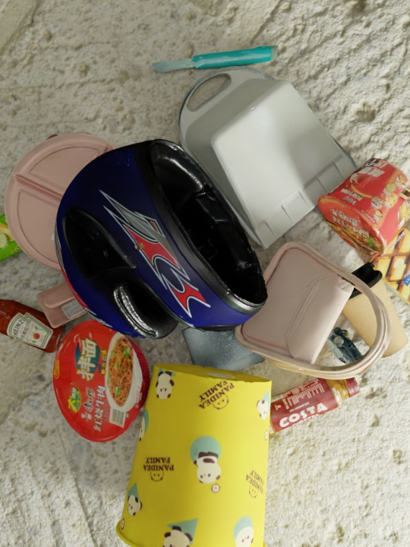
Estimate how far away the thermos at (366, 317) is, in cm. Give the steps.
Opposite edges: (353, 270), (387, 356)
Actual size parallel to the image plane ≈ 15.1 cm
Size in pixels = √((387 - 353)² + (356 - 270)²) = 92 px
Focal length ≈ 700 px
Depth = focal length × actual size / size in pixels = 700 × 15.1 / 92 = 114.9 cm
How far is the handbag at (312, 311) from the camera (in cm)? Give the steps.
Opposite edges: (263, 275), (388, 346)
Actual size parallel to the image plane ≈ 22.2 cm
Size in pixels = √((388 - 263)² + (346 - 275)²) = 144 px
Depth = focal length × actual size / size in pixels = 700 × 22.2 / 144 = 107.9 cm
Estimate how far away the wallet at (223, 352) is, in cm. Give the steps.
Opposite edges: (189, 355), (263, 358)
Actual size parallel to the image plane ≈ 12.4 cm
Size in pixels = √((263 - 189)² + (358 - 355)²) = 74 px
Depth = focal length × actual size / size in pixels = 700 × 12.4 / 74 = 117.3 cm
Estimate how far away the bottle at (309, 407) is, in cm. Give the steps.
Opposite edges: (270, 415), (356, 380)
Actual size parallel to the image plane ≈ 15.4 cm
Size in pixels = √((356 - 270)² + (415 - 380)²) = 93 px
Depth = focal length × actual size / size in pixels = 700 × 15.4 / 93 = 115.9 cm
